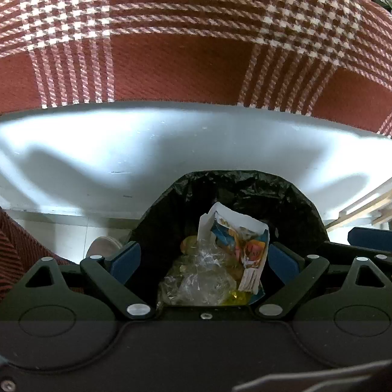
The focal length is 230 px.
**What's the range from the camera to the bin near x=238, y=193? Roughly is fine.**
~0.32 m

**How far off is the wrapper near x=238, y=241 from the bin near x=238, y=193? Roughly is fine.**
~0.08 m

**Camera distance of point x=112, y=156? Roughly is fine.**
~0.37 m

**The wrapper near x=238, y=241 — depth? Roughly is fine.**
~0.35 m

**In this image, which is closer: point x=236, y=71 or point x=246, y=207?**
point x=236, y=71

**Which is further into the scene, point x=295, y=143 or point x=248, y=37?**
point x=295, y=143

**Give the depth of point x=217, y=131 relative to the camera. Roughly is fine.**
~0.32 m

**Length of the straight line joining point x=217, y=131 and point x=248, y=37? Roughly is fine.**
~0.18 m

